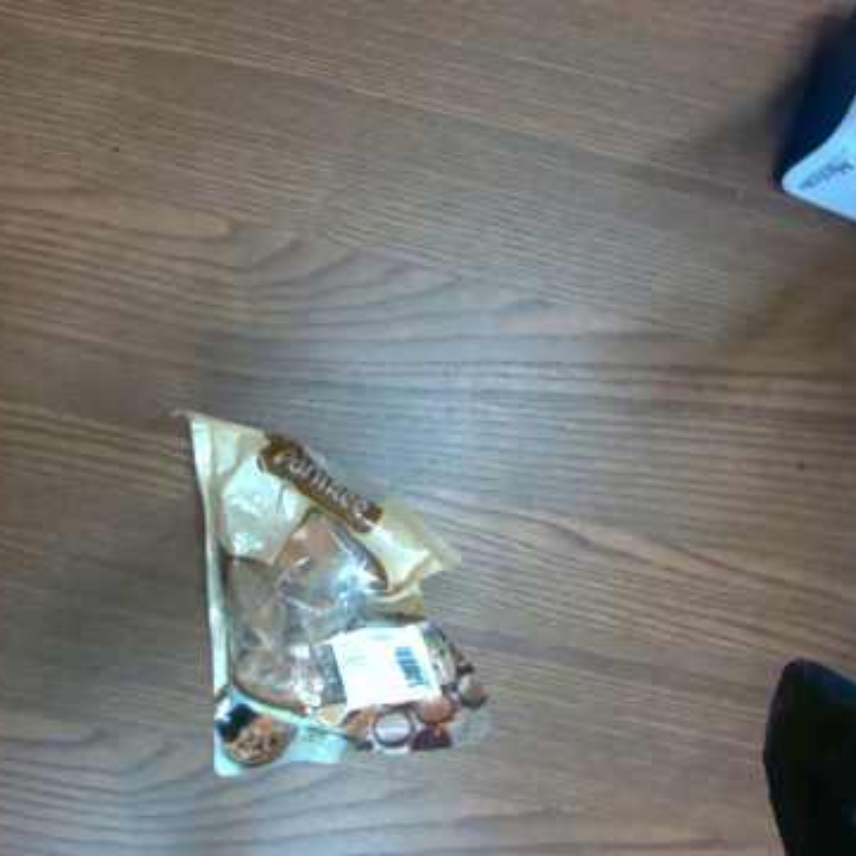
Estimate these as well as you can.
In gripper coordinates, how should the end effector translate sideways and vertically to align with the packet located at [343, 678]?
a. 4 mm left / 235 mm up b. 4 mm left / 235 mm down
b.
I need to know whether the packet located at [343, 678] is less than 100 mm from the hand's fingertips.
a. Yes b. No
b.
